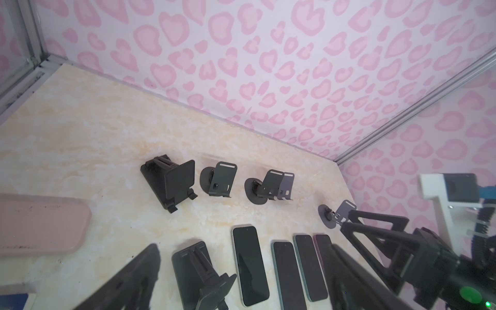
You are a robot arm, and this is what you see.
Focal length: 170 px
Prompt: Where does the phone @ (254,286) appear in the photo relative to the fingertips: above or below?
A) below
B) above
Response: A

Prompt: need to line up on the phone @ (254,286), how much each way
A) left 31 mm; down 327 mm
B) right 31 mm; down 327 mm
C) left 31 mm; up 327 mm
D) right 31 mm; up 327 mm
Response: B

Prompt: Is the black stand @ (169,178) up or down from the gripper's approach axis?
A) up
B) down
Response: B

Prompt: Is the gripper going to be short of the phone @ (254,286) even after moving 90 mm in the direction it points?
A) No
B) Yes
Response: B

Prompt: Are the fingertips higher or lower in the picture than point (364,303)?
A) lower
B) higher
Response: B

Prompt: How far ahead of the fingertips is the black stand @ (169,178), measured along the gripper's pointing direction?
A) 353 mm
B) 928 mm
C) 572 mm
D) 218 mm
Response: D

